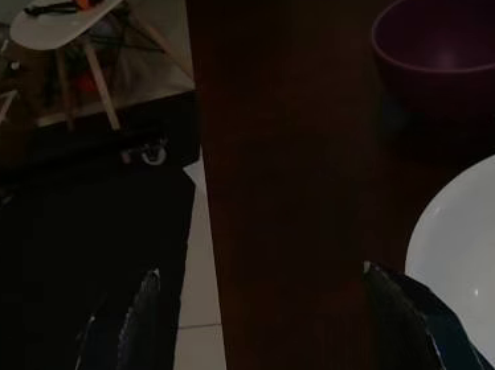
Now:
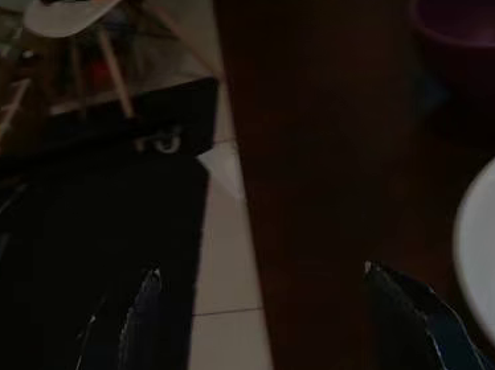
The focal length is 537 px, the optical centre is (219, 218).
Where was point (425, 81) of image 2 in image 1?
[391, 102]
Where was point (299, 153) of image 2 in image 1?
[267, 173]
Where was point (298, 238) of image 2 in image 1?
[262, 259]
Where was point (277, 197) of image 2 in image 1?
[243, 217]
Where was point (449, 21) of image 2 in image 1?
[412, 45]
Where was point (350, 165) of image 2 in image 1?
[315, 186]
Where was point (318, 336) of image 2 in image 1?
[278, 357]
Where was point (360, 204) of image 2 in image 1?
[324, 224]
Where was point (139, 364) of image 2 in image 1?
on the gripper
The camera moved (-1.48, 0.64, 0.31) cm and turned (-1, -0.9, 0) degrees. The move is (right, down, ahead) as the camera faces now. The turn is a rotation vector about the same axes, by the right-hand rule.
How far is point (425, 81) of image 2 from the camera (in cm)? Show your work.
Match in image 1: (391, 102)
Lens distortion: small
Corrected for the turn = (391, 102) rotated by (1, 0.9, 0) degrees = (401, 92)
Parallax in x = 401 − 425 = -24 px
Pixels from centre = 401 − 219 = 182 px
Depth = (focal length × move right − pixels from centre × move ahead) / parallax = (537 × (-1.48) − 182 × 0.31) / (-24) = (-794.76 − 56.42) / (-24) = -851.18 / (-24) = 35.5 cm
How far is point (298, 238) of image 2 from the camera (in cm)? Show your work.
Match in image 1: (262, 259)
Lens distortion: small
Corrected for the turn = (262, 259) rotated by (1, 0.9, 0) degrees = (270, 250)
Parallax in x = 270 − 298 = -28 px
Pixels from centre = 270 − 219 = 51 px
Depth = (focal length × move right − pixels from centre × move ahead) / parallax = (537 × (-1.48) − 51 × 0.31) / (-28) = (-794.76 − 15.81) / (-28) = -810.57 / (-28) = 28.9 cm
